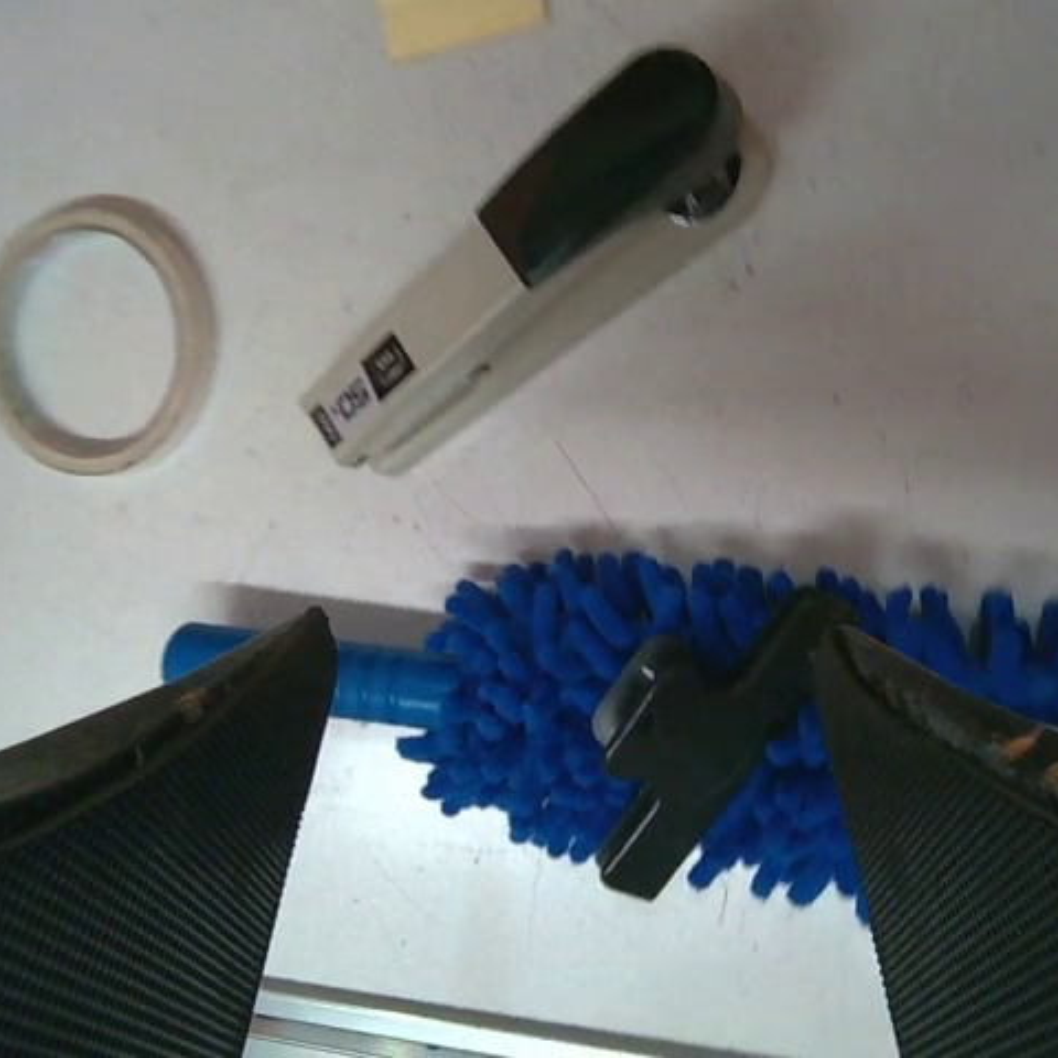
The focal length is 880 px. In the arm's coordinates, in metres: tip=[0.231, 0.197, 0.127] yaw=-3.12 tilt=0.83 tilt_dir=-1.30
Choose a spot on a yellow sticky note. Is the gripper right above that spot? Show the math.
Yellow sticky note: at (422, 31)
Spot straight below the gripper: (673, 571)
Error right in the image ≈ -0.083 m
Error up in the image ≈ 0.163 m
Image right, in the arm's axes = (cos(yaw), sin(yaw)) = (cos(-3.12), sin(-3.12)) = (-1.000, -0.022)
Image up, in the arm's axes = (-sin(yaw), cos(yaw)) = (0.022, -1.000)
Move = error right × image right + error up × image up = -0.083 × (-1.000, -0.022) + 0.163 × (0.022, -1.000) = (0.087, -0.161) m
Target = tip + move = (0.231, 0.197) + (0.087, -0.161) = (0.318, 0.036) m
Length of the move = √(0.087² + (-0.161)²) = 0.183 m
Lined up (within 0.02 m)? 0.183 ≥ 0.02, so no
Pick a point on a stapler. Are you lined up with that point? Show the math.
Stapler: at (653, 170)
Spot straight below the gripper: (673, 571)
Error right in the image ≈ 0.001 m
Error up in the image ≈ 0.098 m
Image right, in the arm's axes = (cos(yaw), sin(yaw)) = (cos(-3.12), sin(-3.12)) = (-1.000, -0.022)
Image up, in the arm's axes = (-sin(yaw), cos(yaw)) = (0.022, -1.000)
Move = error right × image right + error up × image up = 0.001 × (-1.000, -0.022) + 0.098 × (0.022, -1.000) = (0.001, -0.098) m
Target = tip + move = (0.231, 0.197) + (0.001, -0.098) = (0.232, 0.099) m
Length of the move = √(0.001² + (-0.098)²) = 0.098 m
Lined up (within 0.02 m)? 0.098 ≥ 0.02, so no
